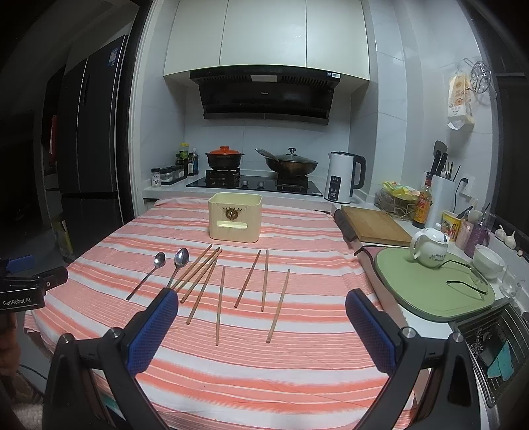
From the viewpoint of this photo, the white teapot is 36.7 centimetres away.
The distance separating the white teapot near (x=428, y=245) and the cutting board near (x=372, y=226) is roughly 25.0 centimetres.
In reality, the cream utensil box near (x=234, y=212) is 16.0 centimetres wide.
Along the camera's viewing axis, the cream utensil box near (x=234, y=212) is 59.5 centimetres out.
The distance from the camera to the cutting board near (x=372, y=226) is 61.0 centimetres.
